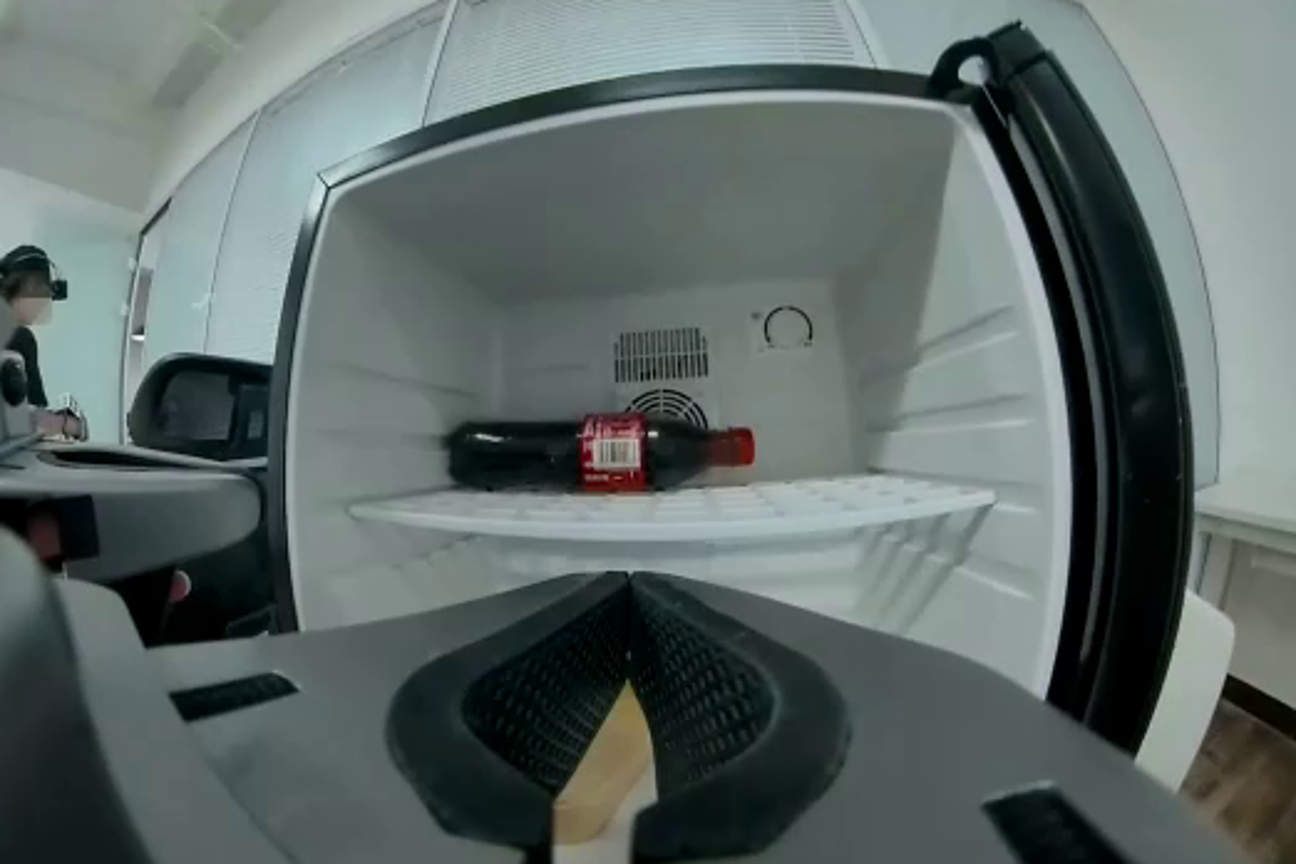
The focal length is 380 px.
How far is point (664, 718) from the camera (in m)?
0.08
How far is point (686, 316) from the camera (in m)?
0.35
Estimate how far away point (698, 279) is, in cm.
32.8
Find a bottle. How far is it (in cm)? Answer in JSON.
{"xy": [607, 453], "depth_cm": 26.2}
